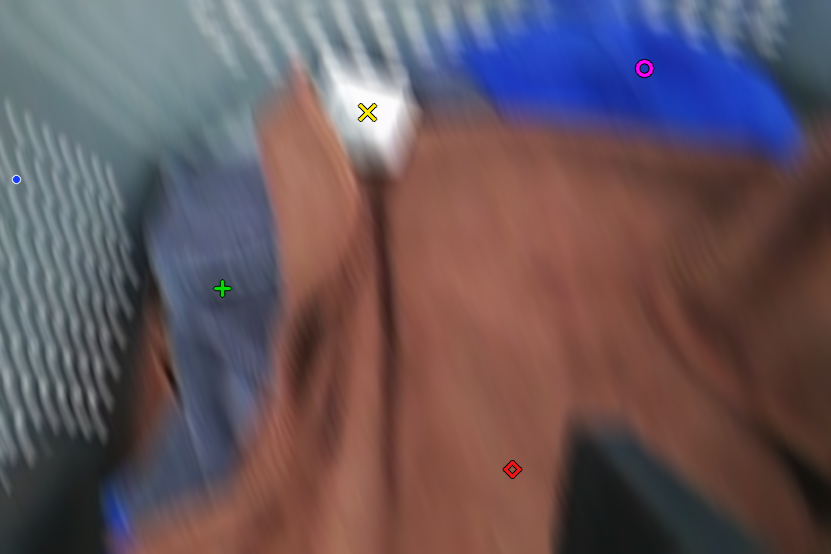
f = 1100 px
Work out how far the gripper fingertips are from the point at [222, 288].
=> 209 millimeters.
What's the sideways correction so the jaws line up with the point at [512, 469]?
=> Right: 48 millimeters.
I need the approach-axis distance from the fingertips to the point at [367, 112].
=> 215 millimeters.
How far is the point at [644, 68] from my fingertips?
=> 234 millimeters.
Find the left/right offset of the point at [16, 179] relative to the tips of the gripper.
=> Left: 84 millimeters.
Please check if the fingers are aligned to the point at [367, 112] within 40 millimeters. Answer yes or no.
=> Yes.
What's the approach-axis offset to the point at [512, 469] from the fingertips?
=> 130 millimeters.
